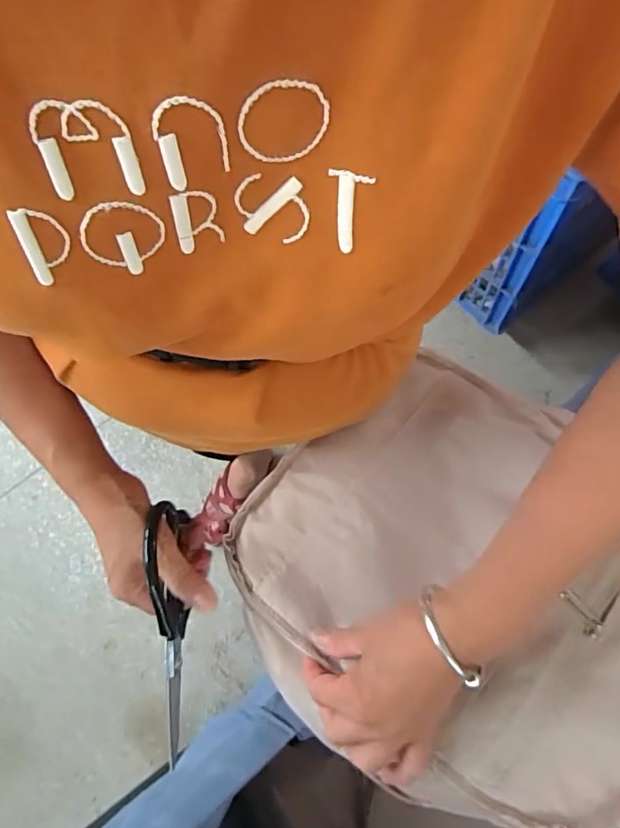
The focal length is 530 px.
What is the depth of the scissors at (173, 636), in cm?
40.8
